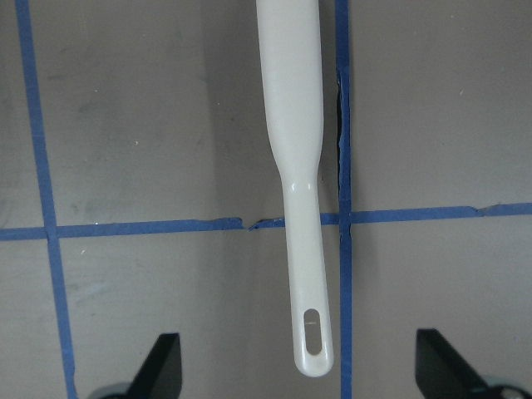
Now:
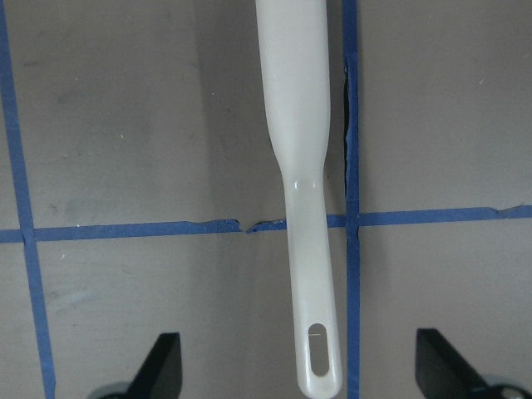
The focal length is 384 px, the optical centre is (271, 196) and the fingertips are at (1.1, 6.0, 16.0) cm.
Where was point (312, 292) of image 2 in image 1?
[307, 282]
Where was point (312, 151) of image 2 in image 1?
[307, 156]
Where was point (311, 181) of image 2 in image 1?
[306, 183]
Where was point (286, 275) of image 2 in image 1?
[284, 268]
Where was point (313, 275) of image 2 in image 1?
[308, 267]
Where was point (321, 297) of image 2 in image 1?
[315, 286]
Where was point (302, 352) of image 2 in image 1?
[298, 334]
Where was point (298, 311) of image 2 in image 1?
[295, 298]
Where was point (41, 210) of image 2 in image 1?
[64, 210]
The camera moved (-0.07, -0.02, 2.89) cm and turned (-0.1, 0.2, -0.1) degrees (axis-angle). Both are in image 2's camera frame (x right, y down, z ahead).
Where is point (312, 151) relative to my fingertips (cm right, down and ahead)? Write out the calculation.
In image 1: (307, 156)
Lens distortion: small
With the camera's turn undone = (307, 156) rotated by (0.1, -0.2, 0.1) degrees = (306, 155)
Shift in x = 306 − 312 = -6 px, too small to triangulate
Estimated depth ≈ 22.0 cm
Right of the camera = (x − centre x) × depth ÷ focal length = (312 − 271) × 22.0 ÷ 384 = 2.3 cm
Down from the camera = (y − centre y) × depth ÷ focal length = (151 − 196) × 22.0 ÷ 384 = -2.6 cm
From the fingertips = (right, down, depth) − fingertips = (2.3, -2.6, 22.0) − (1.1, 6.0, 16.0) = (1.2, -8.6, 6.0) cm
Is that point where the fingertips would close? no
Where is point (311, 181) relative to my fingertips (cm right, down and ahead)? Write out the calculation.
In image 1: (306, 183)
Lens distortion: small
With the camera's turn undone = (306, 183) rotated by (0.1, -0.2, 0.1) degrees = (305, 182)
Shift in x = 305 − 311 = -6 px, too small to triangulate
Estimated depth ≈ 22.0 cm
Right of the camera = (x − centre x) × depth ÷ focal length = (311 − 271) × 22.0 ÷ 384 = 2.3 cm
Down from the camera = (y − centre y) × depth ÷ focal length = (181 − 196) × 22.0 ÷ 384 = -0.9 cm
From the fingertips = (right, down, depth) − fingertips = (2.3, -0.9, 22.0) − (1.1, 6.0, 16.0) = (1.2, -6.9, 6.0) cm
Is that point where the fingertips would close? no
